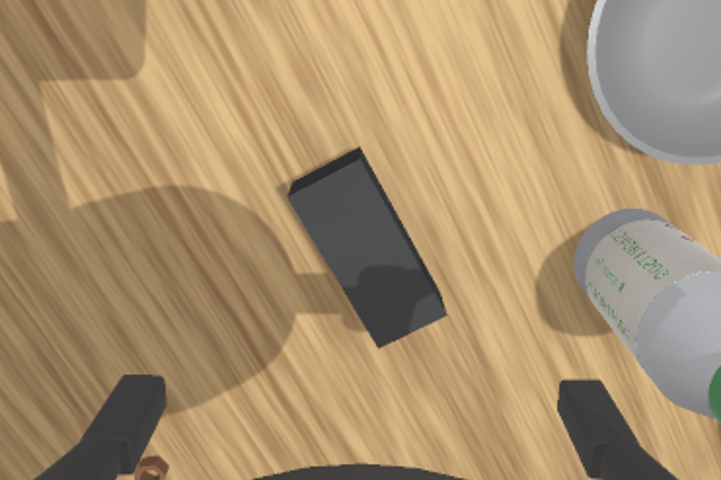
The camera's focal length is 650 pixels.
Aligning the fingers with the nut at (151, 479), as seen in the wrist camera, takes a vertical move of 12.3 cm down.
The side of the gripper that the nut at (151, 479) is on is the left.
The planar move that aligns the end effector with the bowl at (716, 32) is 13.6 cm to the right and 8.0 cm up.
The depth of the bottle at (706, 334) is 19.3 cm.
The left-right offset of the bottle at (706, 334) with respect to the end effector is 10.2 cm to the right.
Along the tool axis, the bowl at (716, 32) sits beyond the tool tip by 11.8 cm.
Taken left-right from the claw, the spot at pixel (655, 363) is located 9.2 cm to the right.
